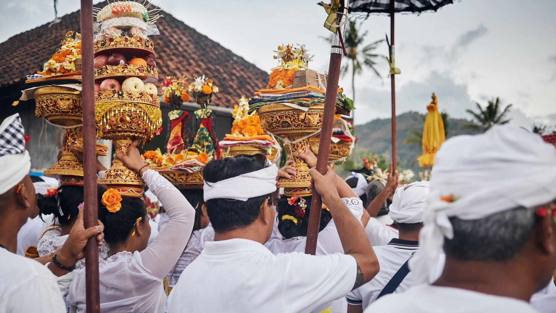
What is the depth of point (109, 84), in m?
2.895
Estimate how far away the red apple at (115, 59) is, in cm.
294.9
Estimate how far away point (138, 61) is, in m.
2.988
